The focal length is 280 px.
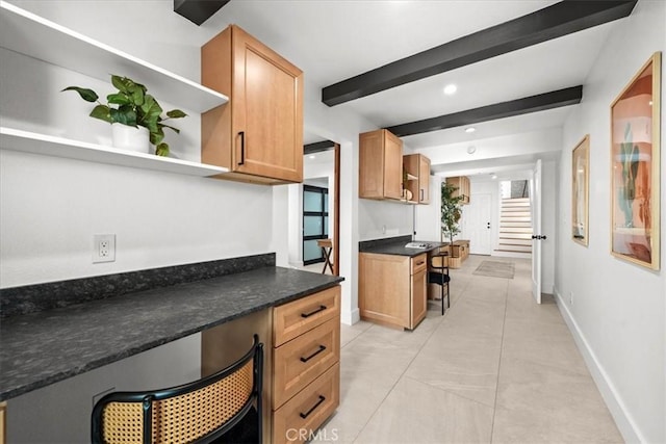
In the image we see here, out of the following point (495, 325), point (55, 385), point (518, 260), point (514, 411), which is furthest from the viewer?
point (518, 260)

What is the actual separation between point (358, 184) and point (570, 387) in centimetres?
256

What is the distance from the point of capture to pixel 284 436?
4.35 ft

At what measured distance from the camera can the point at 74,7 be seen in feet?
3.91

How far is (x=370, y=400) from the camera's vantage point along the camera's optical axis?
73.5 inches

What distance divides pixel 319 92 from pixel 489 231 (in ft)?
26.0

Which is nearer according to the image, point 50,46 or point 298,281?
point 50,46

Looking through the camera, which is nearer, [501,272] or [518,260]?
[501,272]

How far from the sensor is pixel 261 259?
1975mm

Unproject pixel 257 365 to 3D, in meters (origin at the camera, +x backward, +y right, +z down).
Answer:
(-1.01, -0.28, 0.53)

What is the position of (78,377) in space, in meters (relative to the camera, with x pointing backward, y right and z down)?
(-1.16, -1.08, 0.66)

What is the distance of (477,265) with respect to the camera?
700 cm

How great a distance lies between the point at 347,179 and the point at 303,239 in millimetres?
4148

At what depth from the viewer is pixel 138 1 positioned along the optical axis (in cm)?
140

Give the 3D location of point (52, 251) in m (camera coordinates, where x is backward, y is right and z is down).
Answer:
(-1.12, -1.14, 0.12)

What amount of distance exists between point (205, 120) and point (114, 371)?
1.35 m

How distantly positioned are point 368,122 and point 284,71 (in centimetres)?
206

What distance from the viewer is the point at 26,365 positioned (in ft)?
2.29

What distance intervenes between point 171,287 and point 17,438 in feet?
2.30

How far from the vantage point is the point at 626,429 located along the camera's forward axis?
150 centimetres

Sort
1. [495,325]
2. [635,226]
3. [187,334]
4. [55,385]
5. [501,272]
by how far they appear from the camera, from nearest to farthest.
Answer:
[187,334], [55,385], [635,226], [495,325], [501,272]

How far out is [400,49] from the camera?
2.12 m

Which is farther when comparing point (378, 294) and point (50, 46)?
point (378, 294)
